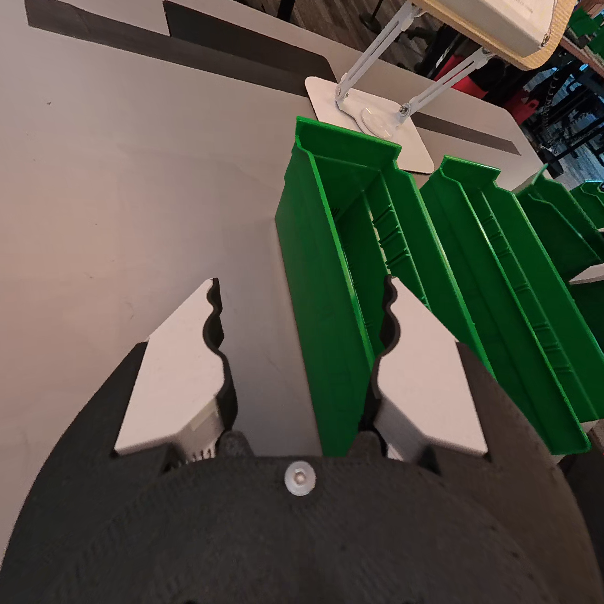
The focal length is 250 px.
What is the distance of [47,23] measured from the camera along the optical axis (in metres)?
0.249

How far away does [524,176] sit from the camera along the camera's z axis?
62.9 centimetres

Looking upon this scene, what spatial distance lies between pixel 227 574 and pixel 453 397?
0.062m

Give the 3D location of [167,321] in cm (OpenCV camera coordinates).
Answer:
(-5.1, 0.7, 9.7)

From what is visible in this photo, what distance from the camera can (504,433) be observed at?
0.198 ft

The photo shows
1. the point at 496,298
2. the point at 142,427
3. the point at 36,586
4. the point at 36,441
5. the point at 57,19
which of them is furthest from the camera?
the point at 57,19

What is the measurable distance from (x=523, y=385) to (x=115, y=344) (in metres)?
0.331

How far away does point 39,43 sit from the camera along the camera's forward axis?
0.781 ft

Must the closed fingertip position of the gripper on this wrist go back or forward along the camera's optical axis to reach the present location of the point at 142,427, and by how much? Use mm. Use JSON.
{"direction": "back", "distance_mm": 90}

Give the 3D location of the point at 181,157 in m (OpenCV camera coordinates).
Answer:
(-0.122, -0.147, 0.257)

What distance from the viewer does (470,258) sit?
251 millimetres

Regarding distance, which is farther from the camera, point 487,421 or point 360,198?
point 360,198

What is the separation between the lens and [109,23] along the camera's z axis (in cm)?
27.9

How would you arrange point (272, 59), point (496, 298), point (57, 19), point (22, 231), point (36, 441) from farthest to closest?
point (272, 59) → point (57, 19) → point (496, 298) → point (22, 231) → point (36, 441)

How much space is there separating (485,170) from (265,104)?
0.287 meters

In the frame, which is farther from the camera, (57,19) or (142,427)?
(57,19)

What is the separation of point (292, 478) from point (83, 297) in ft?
0.681

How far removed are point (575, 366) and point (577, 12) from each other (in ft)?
11.959

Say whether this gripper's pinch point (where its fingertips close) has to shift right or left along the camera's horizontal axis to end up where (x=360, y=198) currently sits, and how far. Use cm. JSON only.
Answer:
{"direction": "right", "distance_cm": 6.2}

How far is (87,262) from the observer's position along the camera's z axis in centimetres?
19.2

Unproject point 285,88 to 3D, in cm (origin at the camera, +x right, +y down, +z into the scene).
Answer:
(-2.3, -30.8, 36.6)

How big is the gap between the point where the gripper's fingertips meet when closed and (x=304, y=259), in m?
0.055

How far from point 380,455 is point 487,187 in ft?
1.255

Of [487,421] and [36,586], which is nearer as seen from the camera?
[36,586]

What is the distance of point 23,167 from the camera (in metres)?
0.197

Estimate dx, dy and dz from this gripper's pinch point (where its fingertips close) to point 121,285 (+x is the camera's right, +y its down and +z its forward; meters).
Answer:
(-0.139, 0.003, 0.044)

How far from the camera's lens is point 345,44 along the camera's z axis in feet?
6.640
